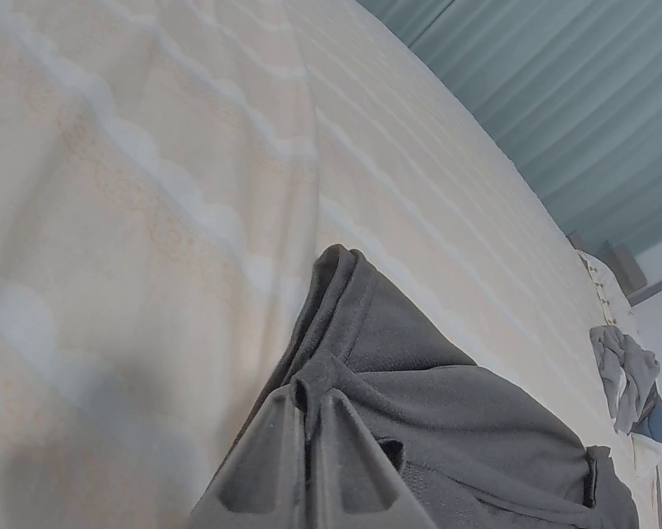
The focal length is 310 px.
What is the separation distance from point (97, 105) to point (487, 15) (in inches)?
60.30

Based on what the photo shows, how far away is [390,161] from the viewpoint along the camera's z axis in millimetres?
268

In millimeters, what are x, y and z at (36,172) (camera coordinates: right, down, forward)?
(-99, -29, 75)

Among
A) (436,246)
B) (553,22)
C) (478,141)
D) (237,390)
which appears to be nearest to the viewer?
(237,390)

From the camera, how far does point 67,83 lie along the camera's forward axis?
0.094 meters

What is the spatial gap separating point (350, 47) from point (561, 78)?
1267 mm

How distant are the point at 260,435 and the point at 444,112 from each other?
722 mm

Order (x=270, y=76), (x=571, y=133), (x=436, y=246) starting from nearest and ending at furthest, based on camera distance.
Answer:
(x=270, y=76) < (x=436, y=246) < (x=571, y=133)

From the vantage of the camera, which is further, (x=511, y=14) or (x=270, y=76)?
(x=511, y=14)

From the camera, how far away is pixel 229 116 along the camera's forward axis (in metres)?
0.152

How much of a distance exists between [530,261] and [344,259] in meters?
0.442

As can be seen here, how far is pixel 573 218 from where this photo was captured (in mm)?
1421

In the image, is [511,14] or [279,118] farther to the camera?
[511,14]

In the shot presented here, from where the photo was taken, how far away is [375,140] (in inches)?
10.64

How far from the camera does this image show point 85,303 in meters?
0.077

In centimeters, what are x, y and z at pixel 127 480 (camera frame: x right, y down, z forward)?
(-5.3, 5.9, 6.4)

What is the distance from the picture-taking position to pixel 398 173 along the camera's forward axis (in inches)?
10.46

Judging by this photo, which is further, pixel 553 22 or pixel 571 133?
pixel 571 133

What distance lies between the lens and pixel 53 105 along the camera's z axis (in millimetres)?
87

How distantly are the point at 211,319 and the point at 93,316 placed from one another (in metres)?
0.039

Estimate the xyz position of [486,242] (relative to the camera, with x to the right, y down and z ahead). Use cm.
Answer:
(17.9, -2.3, 33.9)

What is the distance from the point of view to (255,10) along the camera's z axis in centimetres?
26.0

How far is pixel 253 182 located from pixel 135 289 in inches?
3.04
